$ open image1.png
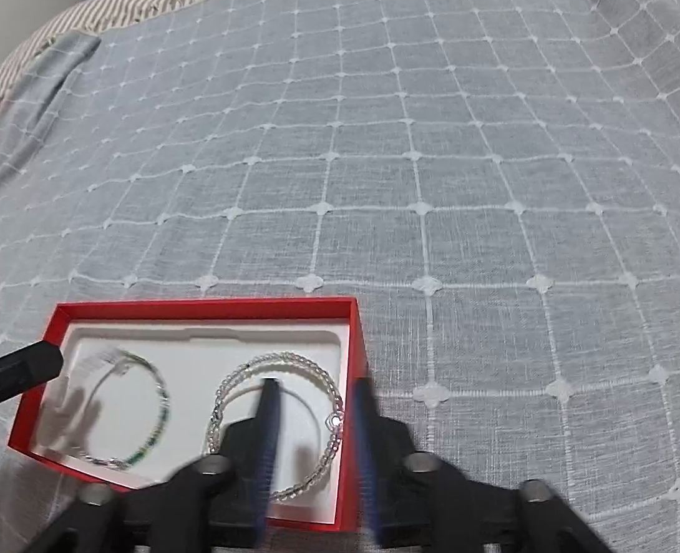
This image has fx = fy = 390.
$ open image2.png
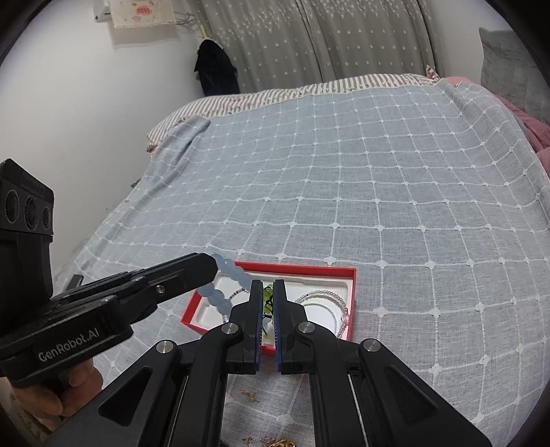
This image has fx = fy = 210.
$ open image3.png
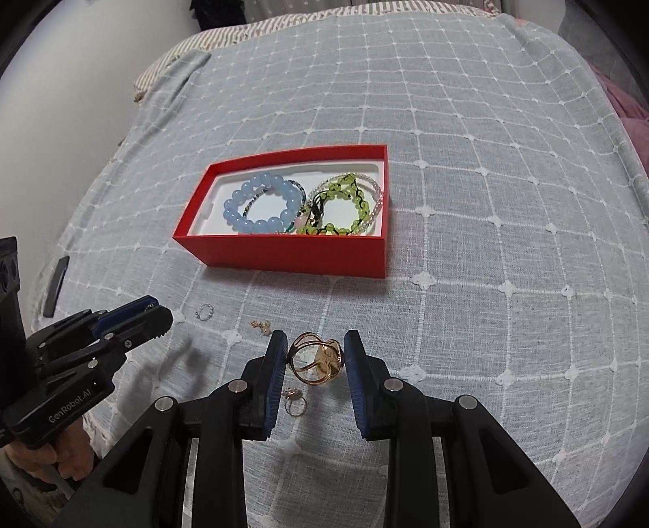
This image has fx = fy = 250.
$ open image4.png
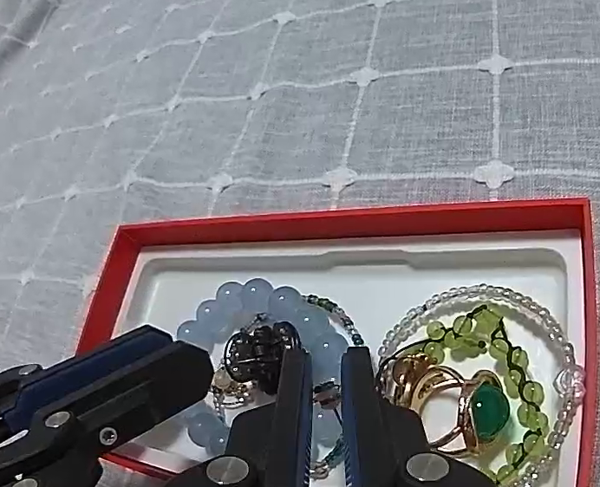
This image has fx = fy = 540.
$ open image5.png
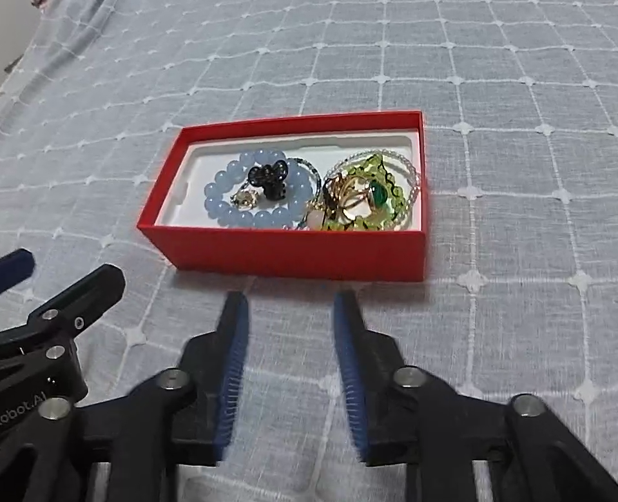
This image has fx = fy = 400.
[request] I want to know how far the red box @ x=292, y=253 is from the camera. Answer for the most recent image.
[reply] Approximately 234 millimeters.
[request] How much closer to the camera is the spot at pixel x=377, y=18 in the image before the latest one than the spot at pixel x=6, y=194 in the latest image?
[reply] 105 millimeters.
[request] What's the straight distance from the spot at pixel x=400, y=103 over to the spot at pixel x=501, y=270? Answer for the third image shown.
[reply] Approximately 306 millimeters.
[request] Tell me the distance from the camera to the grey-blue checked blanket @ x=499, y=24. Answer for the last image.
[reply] Approximately 381 millimeters.
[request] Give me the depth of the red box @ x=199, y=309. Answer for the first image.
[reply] Approximately 175 millimeters.
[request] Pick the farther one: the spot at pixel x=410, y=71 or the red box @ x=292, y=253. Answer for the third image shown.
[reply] The spot at pixel x=410, y=71.
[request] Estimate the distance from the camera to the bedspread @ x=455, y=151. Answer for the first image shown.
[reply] Approximately 319 millimeters.
